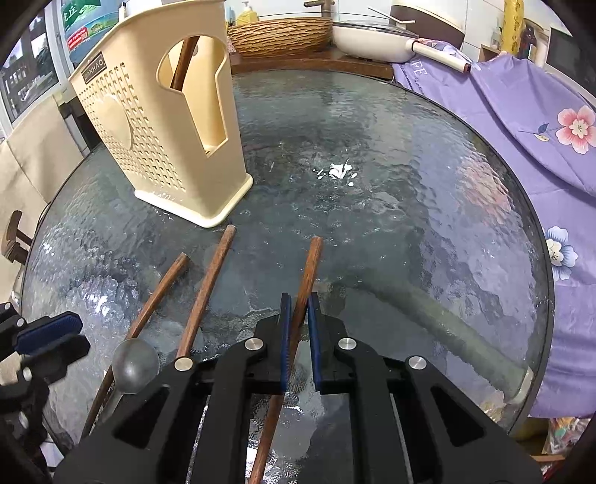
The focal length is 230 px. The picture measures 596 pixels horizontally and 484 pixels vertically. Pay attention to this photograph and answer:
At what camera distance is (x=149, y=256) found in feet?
0.522

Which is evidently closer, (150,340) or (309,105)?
(150,340)

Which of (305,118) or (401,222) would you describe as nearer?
(401,222)

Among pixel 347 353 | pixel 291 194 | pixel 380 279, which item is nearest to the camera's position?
pixel 347 353

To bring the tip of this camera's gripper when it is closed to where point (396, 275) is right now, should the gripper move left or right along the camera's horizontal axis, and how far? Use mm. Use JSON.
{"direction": "right", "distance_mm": 64}

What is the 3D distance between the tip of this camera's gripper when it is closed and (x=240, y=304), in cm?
3.7

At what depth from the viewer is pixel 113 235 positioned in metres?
0.176

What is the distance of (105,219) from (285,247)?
21.4 cm

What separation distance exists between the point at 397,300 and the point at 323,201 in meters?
0.094

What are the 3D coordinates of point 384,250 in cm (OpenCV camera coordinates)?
(6.0, 0.7, 15.1)

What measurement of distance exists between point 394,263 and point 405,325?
43 mm

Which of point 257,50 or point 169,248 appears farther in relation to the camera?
point 257,50

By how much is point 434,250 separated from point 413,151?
133 millimetres

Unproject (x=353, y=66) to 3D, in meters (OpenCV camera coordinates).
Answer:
(0.163, -0.507, 0.514)

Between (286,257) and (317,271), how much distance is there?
0.076 ft

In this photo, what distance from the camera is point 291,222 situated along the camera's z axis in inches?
6.66

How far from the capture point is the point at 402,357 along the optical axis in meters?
0.109

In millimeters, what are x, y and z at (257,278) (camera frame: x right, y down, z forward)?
(-25, 25, 145)

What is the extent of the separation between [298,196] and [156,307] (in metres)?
0.139

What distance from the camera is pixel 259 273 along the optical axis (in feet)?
0.482

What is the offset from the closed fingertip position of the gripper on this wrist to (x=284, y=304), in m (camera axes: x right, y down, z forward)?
(-0.008, -0.005, -0.020)

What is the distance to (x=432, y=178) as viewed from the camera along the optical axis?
193 millimetres

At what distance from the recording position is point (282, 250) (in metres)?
0.156

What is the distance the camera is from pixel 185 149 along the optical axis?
0.114m

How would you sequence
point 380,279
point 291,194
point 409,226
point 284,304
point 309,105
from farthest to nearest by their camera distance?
point 309,105, point 291,194, point 409,226, point 380,279, point 284,304

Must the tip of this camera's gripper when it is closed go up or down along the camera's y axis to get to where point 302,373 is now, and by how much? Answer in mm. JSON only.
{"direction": "down", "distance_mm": 36}

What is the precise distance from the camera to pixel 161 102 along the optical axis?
0.275 ft
